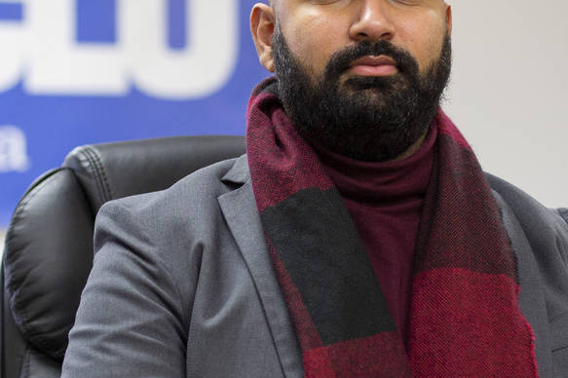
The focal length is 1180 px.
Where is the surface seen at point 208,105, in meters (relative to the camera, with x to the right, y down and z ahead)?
(-0.25, -0.27, 3.87)

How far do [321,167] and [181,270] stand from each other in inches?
9.3

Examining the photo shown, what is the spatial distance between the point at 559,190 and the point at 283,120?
2608mm

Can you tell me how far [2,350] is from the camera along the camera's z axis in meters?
1.50

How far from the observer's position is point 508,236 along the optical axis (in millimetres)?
1514

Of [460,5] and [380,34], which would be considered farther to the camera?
[460,5]

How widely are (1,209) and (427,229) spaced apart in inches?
99.9

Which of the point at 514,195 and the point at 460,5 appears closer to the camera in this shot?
the point at 514,195

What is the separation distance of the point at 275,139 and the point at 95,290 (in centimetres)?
36

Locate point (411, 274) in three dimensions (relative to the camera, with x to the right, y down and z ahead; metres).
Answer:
(0.16, 0.11, 1.47)

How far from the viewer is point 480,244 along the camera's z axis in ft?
4.80

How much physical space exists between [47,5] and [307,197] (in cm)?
255

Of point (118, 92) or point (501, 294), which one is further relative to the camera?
point (118, 92)

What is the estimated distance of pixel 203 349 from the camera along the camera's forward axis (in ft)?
4.36

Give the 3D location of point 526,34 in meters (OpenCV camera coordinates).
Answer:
(0.82, -0.52, 4.04)

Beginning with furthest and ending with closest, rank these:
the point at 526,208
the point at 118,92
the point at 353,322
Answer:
the point at 118,92 > the point at 526,208 > the point at 353,322

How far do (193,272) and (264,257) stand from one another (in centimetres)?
9

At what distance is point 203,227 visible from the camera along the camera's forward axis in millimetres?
1421

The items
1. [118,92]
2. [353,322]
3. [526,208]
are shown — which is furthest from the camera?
[118,92]

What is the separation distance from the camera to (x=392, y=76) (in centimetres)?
151

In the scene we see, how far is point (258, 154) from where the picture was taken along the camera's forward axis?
151 centimetres

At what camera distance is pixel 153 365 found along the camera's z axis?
129 centimetres

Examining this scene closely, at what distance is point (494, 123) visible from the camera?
13.2 ft
